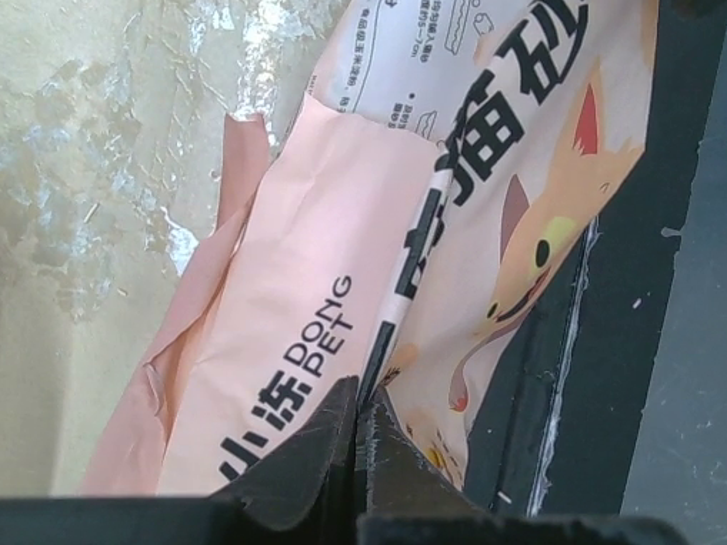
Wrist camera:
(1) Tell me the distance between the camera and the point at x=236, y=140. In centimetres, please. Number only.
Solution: 28.2
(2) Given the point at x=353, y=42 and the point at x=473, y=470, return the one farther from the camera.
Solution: point at x=473, y=470
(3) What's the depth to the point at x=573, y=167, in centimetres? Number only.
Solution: 16.9
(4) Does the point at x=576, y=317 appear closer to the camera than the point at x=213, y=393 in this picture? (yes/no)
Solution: No.
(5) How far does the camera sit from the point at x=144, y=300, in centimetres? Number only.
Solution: 28.4
